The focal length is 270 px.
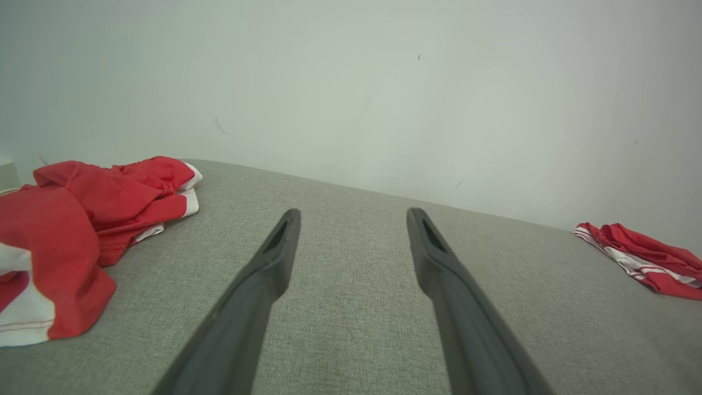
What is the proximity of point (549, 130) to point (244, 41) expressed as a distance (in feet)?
2.20

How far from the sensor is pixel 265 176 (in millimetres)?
430

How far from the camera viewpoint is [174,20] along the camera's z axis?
50.8 centimetres

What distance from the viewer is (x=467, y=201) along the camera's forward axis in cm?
64.7

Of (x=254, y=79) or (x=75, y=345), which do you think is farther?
(x=254, y=79)

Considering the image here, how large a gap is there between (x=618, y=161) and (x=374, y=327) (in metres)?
0.75

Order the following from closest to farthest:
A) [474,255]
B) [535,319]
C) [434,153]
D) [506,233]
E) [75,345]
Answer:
[75,345]
[535,319]
[474,255]
[506,233]
[434,153]

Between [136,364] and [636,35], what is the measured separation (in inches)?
35.49

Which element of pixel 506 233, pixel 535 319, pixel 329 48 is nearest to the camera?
pixel 535 319

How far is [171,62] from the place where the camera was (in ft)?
1.76

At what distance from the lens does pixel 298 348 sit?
7.46 inches

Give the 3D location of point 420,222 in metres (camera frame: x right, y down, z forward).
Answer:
(0.026, 0.011, 0.094)

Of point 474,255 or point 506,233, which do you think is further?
point 506,233

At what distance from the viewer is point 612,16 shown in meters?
0.49

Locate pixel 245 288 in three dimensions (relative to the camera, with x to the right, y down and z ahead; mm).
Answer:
(-27, 26, 72)

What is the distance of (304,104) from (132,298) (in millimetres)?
458

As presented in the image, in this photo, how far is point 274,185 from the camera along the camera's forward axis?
401 mm

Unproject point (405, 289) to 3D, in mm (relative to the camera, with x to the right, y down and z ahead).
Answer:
(55, 94, 253)

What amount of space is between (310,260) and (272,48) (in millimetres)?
452

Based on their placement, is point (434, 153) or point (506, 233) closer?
point (506, 233)

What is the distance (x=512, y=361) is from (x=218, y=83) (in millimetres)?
637

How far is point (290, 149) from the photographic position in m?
0.60

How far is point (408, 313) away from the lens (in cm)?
23.0
